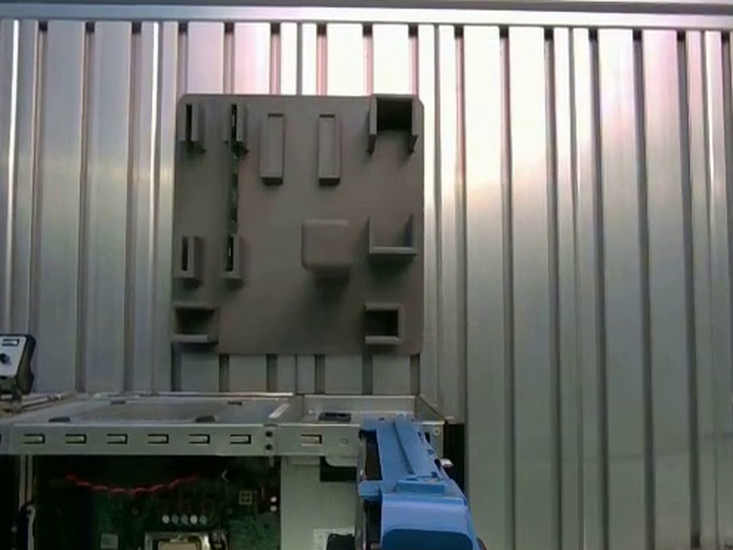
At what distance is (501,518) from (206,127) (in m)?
0.406

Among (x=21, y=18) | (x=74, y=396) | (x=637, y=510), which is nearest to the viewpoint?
(x=74, y=396)

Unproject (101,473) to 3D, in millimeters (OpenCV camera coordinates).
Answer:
(-147, 110, 317)

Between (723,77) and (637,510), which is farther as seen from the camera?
(723,77)

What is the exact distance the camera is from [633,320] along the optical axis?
1.624 ft

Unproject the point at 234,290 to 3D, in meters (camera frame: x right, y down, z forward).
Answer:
(-0.107, 0.013, 0.476)

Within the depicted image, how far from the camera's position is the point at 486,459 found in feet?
1.568

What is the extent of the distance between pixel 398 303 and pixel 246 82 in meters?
0.233

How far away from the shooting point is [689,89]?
520 mm

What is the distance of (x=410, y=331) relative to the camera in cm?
48.2

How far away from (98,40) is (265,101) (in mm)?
155

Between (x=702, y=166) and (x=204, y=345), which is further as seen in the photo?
(x=702, y=166)

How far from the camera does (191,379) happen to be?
1.568 feet

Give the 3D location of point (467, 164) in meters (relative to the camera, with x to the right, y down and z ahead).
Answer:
(0.087, -0.094, 0.507)

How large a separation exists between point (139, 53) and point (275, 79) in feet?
0.386

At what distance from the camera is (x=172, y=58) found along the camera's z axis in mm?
509

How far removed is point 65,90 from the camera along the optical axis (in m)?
0.504

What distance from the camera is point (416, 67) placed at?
51.6 centimetres

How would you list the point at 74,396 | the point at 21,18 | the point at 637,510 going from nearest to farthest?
the point at 74,396 → the point at 637,510 → the point at 21,18

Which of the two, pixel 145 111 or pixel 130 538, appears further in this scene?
pixel 145 111

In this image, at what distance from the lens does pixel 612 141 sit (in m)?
0.513

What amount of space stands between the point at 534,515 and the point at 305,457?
251mm

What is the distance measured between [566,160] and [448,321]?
174mm
